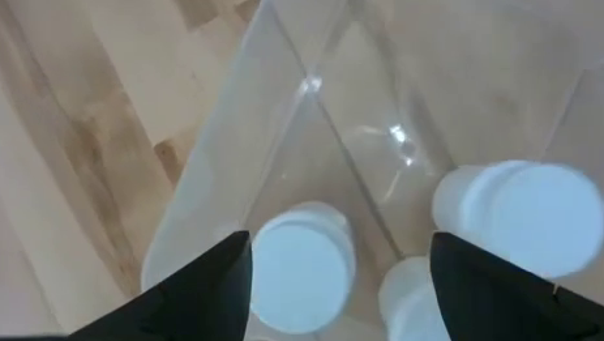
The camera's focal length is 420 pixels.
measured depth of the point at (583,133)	20.5 cm.
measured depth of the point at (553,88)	20.7 cm.
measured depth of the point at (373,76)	21.5 cm.
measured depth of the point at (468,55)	21.1 cm.
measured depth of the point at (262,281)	14.0 cm.
